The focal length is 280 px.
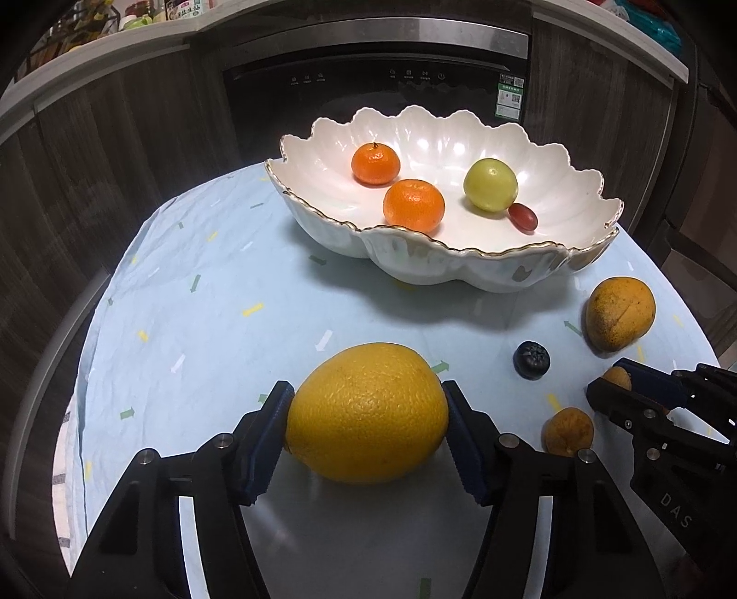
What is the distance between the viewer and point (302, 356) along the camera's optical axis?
153mm

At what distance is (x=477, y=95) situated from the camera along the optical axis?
346mm

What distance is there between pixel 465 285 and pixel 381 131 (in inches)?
8.43

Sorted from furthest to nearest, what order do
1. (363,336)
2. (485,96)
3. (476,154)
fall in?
1. (485,96)
2. (476,154)
3. (363,336)

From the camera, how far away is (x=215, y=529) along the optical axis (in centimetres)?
4.1

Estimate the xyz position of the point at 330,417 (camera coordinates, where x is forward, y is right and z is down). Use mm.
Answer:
(84, -11, 32)

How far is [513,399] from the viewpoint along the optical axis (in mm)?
130

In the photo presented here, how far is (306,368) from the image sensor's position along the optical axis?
0.149 meters

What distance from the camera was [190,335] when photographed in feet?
0.531

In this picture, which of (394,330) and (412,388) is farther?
(394,330)

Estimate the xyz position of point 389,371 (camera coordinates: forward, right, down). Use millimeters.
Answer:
(91, 8, 19)

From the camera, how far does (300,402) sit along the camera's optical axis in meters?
0.092

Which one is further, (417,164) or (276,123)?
(276,123)

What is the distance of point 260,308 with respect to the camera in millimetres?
175

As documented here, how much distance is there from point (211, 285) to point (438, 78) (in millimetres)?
470

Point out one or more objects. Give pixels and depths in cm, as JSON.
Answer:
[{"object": "red grape", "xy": [523, 216], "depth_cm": 20.3}, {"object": "pale blue tablecloth", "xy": [207, 295], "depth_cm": 18.4}]

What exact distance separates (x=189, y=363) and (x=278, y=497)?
3.84 inches

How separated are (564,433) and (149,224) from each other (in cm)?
42.3
